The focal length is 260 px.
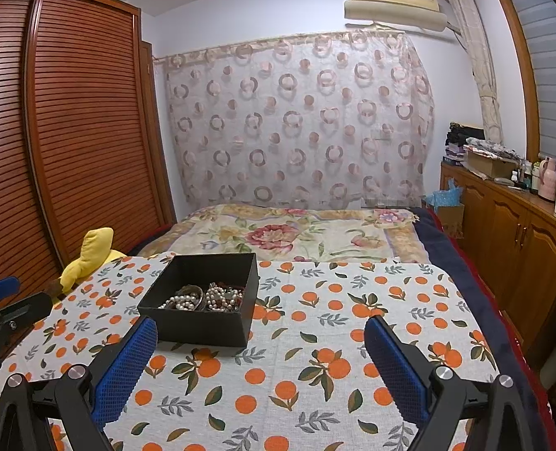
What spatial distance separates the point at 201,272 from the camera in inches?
14.61

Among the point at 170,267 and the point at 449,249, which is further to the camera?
the point at 449,249

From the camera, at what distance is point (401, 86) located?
1695 mm

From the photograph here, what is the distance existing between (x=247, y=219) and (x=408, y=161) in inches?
56.23

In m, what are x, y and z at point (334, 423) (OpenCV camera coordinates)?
(0.054, 0.172, 0.172)

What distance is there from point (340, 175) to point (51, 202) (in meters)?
1.991

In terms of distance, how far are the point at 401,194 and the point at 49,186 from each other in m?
2.324

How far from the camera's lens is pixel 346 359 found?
0.792 ft

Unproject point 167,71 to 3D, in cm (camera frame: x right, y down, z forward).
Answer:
(-100.1, -148.5, 192.3)

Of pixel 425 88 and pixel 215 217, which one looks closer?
pixel 215 217

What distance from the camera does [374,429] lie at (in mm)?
159

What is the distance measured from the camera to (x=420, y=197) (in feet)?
6.453

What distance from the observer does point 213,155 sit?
2182 millimetres

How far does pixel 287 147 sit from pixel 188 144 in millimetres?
901

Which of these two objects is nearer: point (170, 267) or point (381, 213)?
point (170, 267)

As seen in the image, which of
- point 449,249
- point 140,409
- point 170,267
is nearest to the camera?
point 140,409

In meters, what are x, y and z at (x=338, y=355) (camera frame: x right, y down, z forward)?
(0.068, 0.139, 0.247)

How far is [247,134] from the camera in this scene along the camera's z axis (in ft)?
6.828

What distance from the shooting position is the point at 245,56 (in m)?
1.820

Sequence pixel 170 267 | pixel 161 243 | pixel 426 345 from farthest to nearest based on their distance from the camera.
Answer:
pixel 161 243
pixel 170 267
pixel 426 345

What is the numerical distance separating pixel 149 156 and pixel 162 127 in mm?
1015

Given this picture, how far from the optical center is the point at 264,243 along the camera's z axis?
1.169 metres

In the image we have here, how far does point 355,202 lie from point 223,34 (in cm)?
191.1
